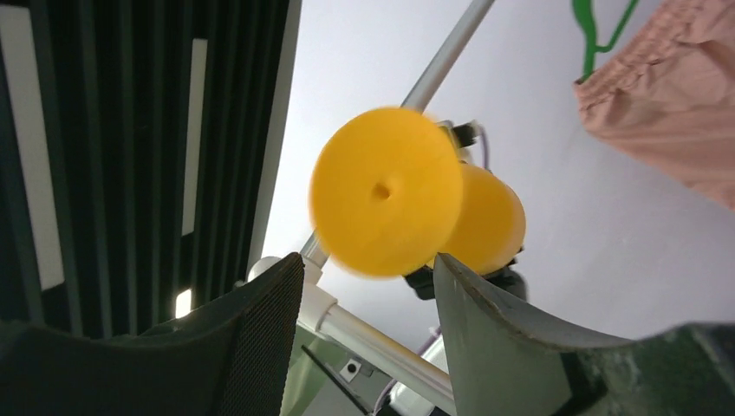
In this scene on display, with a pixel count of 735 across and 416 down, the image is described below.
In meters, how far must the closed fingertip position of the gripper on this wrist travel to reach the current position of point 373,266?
0.017

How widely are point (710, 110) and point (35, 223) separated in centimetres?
205.6

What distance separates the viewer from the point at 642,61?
1.400 ft

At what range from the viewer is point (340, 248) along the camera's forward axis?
0.171 metres

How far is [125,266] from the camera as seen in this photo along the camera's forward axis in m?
2.007

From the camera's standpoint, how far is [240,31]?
2034 millimetres

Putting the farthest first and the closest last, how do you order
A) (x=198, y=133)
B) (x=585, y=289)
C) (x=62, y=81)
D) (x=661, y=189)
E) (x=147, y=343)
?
(x=198, y=133)
(x=62, y=81)
(x=585, y=289)
(x=661, y=189)
(x=147, y=343)

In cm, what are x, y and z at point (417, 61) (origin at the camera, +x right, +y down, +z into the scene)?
(8.4, -27.3, 67.9)

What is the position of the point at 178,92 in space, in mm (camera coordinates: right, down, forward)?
(-960, -600, 1862)

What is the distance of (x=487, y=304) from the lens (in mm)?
90

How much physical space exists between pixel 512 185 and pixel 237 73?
6.396 feet

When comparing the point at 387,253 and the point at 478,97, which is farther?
the point at 478,97

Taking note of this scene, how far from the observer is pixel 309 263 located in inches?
10.35

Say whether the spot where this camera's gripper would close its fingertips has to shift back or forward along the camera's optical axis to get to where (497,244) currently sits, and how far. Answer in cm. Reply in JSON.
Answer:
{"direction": "forward", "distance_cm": 9.0}

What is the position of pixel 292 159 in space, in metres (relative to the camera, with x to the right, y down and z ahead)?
(-0.184, -0.125, 0.881)

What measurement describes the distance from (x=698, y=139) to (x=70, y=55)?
184.4cm

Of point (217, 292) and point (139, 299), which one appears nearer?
point (139, 299)

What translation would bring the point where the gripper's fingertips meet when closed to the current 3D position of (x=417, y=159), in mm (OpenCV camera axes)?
(21, -41, 12)

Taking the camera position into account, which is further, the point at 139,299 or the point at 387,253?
the point at 139,299

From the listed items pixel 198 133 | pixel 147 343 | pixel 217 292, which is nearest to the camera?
pixel 147 343

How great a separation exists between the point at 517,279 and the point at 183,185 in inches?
83.27

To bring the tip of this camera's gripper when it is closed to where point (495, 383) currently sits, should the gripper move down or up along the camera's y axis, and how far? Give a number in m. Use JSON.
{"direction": "down", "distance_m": 0.017}

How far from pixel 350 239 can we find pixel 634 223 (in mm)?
622

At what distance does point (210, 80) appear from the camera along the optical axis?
2000mm

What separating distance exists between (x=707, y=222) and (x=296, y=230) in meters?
0.799

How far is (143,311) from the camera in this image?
228.1 centimetres

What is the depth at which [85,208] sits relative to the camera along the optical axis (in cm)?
167.3
